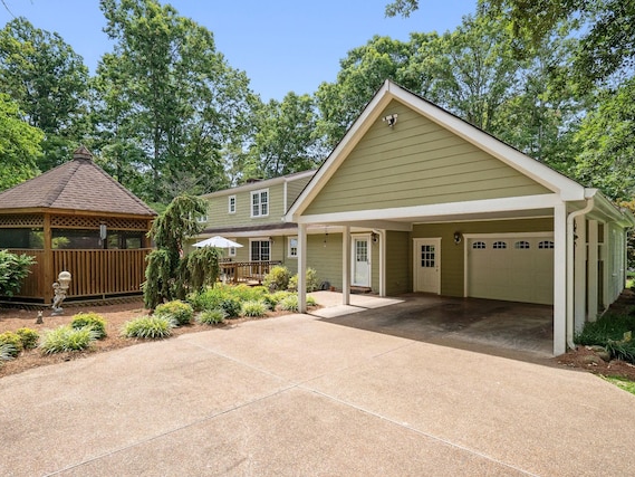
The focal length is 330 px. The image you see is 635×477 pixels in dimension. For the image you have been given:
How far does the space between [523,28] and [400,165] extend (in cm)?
433

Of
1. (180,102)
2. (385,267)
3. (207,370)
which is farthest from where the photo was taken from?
(180,102)

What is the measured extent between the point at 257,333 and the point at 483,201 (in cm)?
539

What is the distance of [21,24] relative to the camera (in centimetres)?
2560

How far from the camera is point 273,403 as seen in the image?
158 inches

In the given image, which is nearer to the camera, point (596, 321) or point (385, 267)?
point (596, 321)

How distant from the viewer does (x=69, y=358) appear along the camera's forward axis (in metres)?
5.59

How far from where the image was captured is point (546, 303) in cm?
1104

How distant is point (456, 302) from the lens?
11528 millimetres

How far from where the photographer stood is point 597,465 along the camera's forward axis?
2955mm

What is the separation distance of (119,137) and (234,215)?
13702mm

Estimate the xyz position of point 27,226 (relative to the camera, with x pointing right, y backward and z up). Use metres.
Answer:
(-8.84, -9.91, 0.37)

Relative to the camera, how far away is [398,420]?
12.0 feet

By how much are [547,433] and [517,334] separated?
14.7ft

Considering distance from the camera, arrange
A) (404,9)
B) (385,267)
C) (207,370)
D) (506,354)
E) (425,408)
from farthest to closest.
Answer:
(385,267)
(404,9)
(506,354)
(207,370)
(425,408)

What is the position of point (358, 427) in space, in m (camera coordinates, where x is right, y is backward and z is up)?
(0.43, -3.50, -1.97)

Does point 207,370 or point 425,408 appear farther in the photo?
point 207,370

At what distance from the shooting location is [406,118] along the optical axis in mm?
7685

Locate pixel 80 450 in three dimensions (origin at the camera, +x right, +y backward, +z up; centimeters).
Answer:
(-220, -305, -197)

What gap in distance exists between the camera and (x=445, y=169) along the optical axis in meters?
7.04

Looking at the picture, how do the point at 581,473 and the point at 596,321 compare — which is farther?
the point at 596,321

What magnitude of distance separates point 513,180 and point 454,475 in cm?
515

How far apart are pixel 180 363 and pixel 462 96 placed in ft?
84.6
